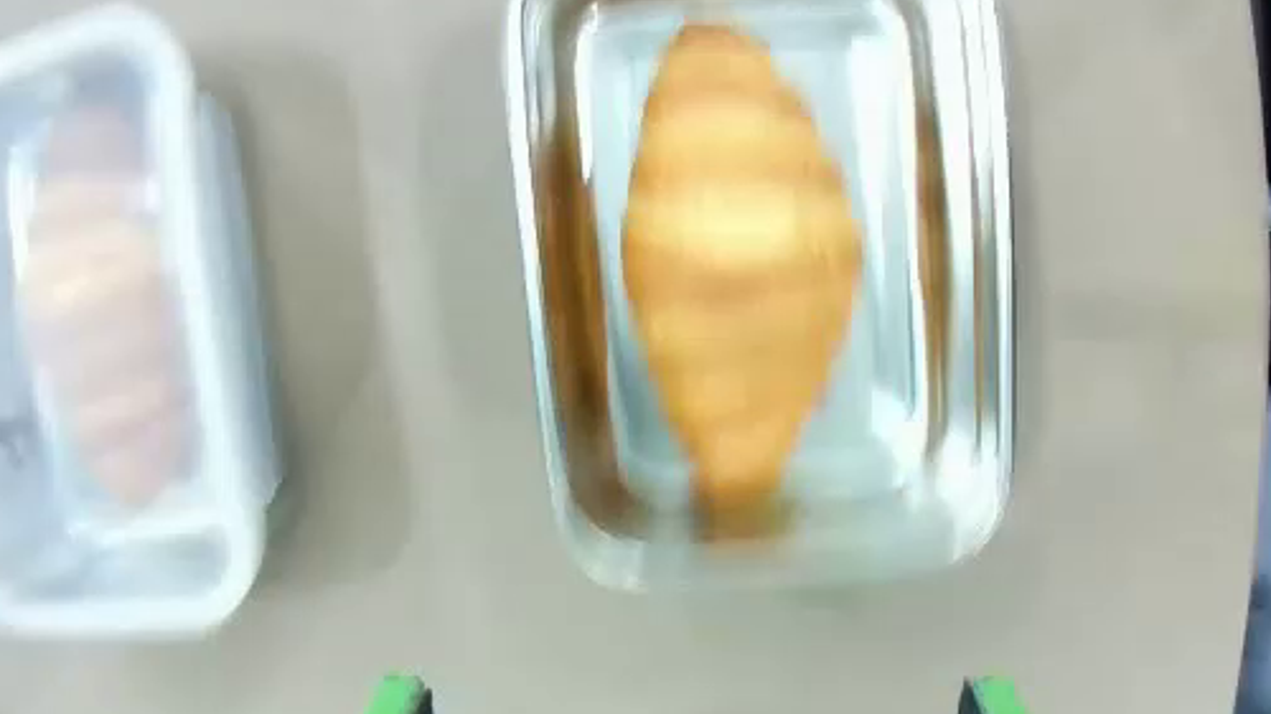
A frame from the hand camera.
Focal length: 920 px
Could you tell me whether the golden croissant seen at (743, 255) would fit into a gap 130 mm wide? yep
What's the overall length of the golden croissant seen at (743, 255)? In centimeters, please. 13.8 cm
